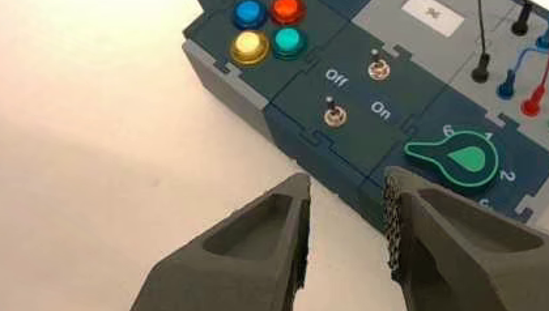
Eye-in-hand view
(1) how far away is the teal teardrop knob located at (467, 158) from the camera in this shot
Solution: 38.1 cm
(2) distance from pixel (8, 11) to the teal teardrop knob located at (467, 158)?
Solution: 54.0 cm
(3) farther from camera: pixel (46, 245) or pixel (8, 11)?
Solution: Pixel (8, 11)
